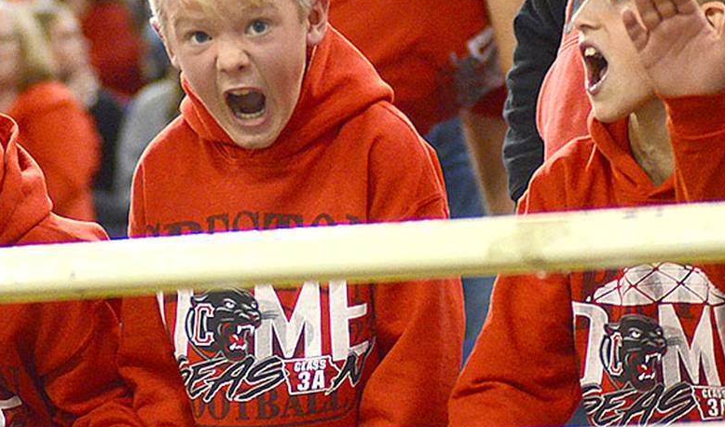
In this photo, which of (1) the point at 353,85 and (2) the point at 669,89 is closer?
(2) the point at 669,89

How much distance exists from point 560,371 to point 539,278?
0.42 feet

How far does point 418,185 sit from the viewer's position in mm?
5175

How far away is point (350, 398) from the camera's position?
5.05 m

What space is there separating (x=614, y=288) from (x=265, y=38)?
0.74 metres

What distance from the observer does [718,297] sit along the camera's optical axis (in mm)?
4573

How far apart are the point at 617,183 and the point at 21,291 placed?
140cm

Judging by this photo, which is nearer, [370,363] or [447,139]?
[370,363]

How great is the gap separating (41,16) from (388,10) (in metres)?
5.79

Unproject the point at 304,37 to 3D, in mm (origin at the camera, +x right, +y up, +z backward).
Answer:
(-84, 254, -5236)

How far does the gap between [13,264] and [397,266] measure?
1.38 feet

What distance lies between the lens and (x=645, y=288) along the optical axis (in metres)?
4.62

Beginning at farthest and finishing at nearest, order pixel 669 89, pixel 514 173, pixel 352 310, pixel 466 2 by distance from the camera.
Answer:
pixel 466 2 → pixel 514 173 → pixel 352 310 → pixel 669 89

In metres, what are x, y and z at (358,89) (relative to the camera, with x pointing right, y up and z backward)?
(-0.01, 0.18, -5.28)

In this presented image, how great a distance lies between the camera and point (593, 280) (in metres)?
4.69

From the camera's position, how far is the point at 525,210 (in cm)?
486

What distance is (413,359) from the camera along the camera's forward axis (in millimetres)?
4944

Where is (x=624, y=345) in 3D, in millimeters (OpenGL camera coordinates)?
(337, -169, -4641)

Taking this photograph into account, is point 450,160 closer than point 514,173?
No

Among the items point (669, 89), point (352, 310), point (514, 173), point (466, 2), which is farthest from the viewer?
point (466, 2)

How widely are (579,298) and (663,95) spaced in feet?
2.04

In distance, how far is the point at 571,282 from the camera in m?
4.74

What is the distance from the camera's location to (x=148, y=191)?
537cm
